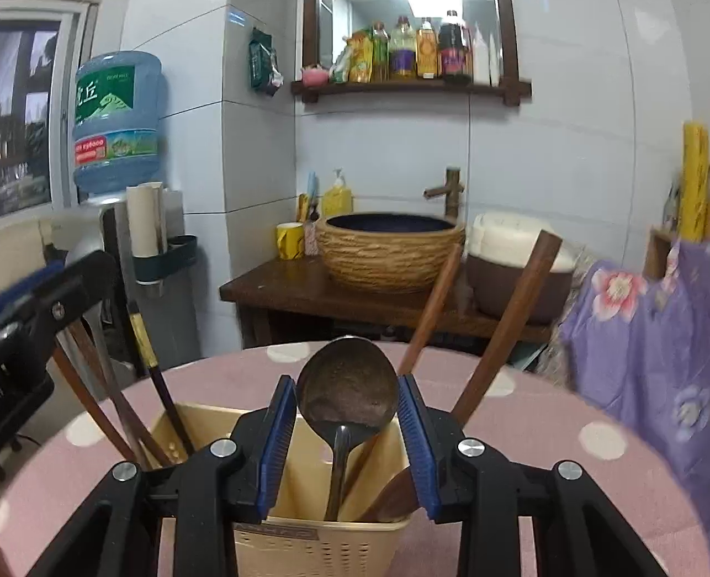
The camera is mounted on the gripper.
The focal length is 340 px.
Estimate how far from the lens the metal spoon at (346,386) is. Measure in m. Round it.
Approximately 0.11 m.

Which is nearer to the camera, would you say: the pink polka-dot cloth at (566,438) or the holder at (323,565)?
Going with the holder.

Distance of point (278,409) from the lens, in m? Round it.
0.10 m from the camera.

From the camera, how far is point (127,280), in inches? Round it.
Its depth is about 27 in.

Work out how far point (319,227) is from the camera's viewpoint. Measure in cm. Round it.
Maybe 79 cm.

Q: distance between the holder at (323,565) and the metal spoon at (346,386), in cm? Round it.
Looks like 12 cm.

